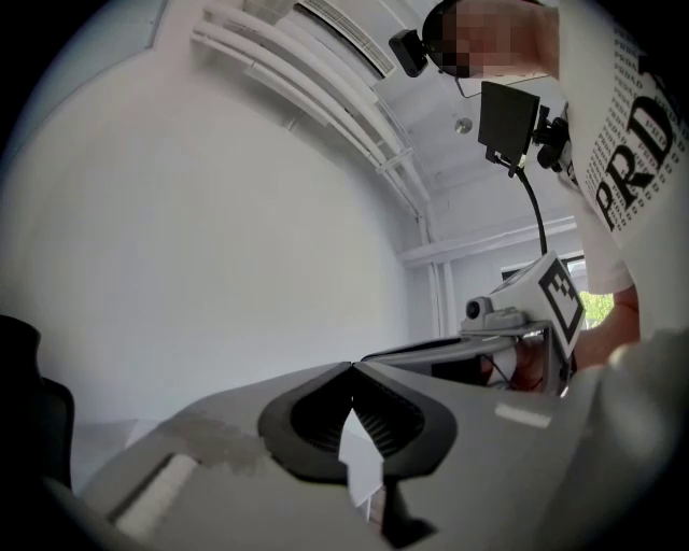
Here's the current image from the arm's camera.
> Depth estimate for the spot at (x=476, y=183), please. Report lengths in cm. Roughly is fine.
188 centimetres
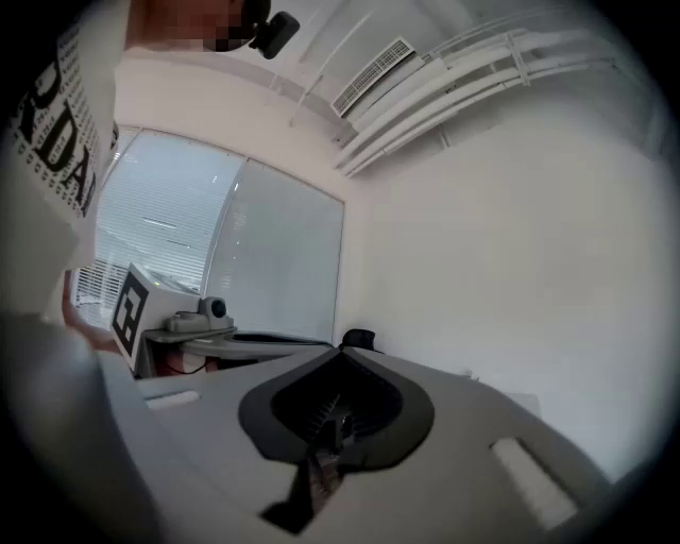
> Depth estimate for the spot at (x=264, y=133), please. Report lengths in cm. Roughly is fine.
131 centimetres
